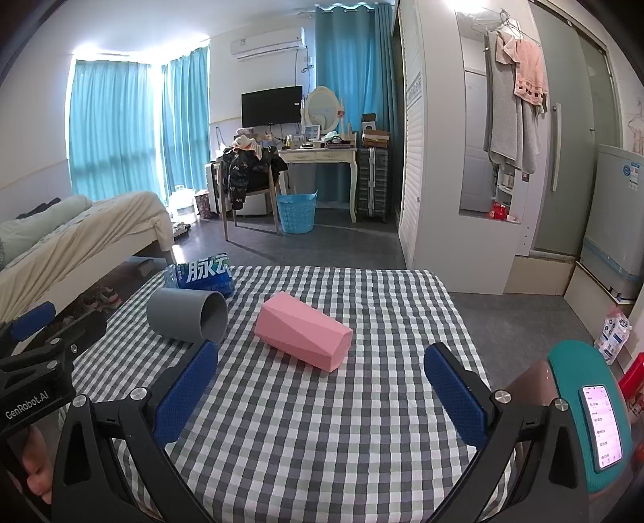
I'd like to know which is nearer the camera: the spot at [507, 179] or the grey cup. Write "unknown" for anything that's not in the picture.
the grey cup
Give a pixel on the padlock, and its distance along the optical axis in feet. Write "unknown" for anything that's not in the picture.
unknown
I'd like the distance from the camera to the spot at [364, 136].
around 6.5 feet
is there a pink cup here
yes
Camera distance of the spot at [321, 129]?
around 7.5 feet
